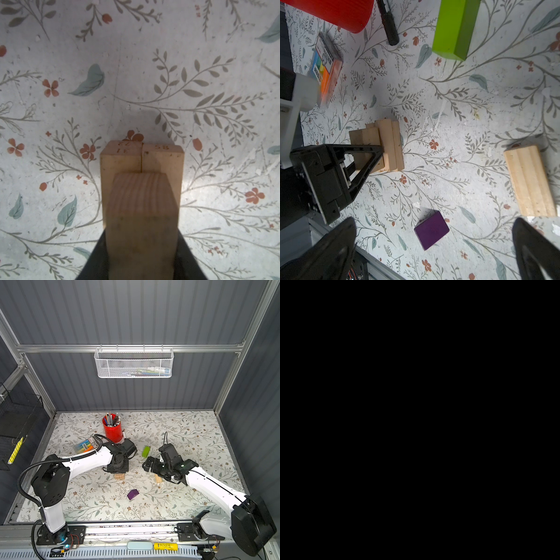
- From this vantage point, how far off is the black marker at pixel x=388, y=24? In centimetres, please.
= 23.2
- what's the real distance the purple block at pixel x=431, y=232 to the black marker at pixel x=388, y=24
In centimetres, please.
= 28.6
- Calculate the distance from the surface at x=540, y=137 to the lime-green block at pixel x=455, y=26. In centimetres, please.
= 13.0
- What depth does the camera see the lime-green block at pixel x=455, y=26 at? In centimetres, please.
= 15.0
